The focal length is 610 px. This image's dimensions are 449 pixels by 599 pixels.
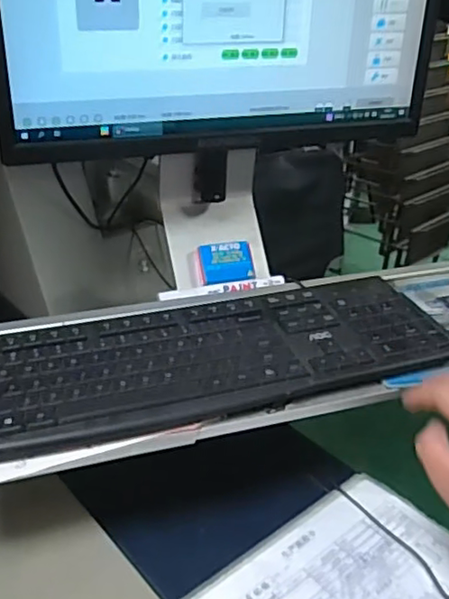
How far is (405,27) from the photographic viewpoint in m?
0.625

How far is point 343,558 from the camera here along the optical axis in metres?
0.492

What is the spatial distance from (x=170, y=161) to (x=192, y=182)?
0.110ft

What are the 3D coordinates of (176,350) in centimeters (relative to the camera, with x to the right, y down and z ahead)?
(-4.3, 4.5, 52.8)

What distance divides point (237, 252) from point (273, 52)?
0.664ft

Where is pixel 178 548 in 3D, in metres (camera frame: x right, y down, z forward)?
(-0.039, 0.207, 0.496)

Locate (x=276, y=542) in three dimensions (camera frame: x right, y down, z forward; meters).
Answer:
(0.042, 0.203, 0.504)

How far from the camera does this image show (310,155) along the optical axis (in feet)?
8.430

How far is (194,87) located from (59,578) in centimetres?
43.9

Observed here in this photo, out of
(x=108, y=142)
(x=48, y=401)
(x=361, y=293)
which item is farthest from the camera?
(x=361, y=293)

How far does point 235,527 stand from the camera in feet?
1.713

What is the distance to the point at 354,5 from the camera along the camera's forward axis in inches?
23.48

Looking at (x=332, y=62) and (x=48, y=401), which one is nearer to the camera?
(x=48, y=401)

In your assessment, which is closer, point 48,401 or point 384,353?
point 48,401

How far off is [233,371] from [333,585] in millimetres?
183

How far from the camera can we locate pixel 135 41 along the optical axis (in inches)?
21.04

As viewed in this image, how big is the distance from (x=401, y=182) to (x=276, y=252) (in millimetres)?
572

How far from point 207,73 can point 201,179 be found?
0.127 m

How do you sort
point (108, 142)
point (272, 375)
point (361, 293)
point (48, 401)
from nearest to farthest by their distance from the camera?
1. point (48, 401)
2. point (272, 375)
3. point (108, 142)
4. point (361, 293)

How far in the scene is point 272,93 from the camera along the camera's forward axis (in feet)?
1.965

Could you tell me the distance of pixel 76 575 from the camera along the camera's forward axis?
459 mm

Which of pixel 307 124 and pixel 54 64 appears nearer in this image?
pixel 54 64

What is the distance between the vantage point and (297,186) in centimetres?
257.1
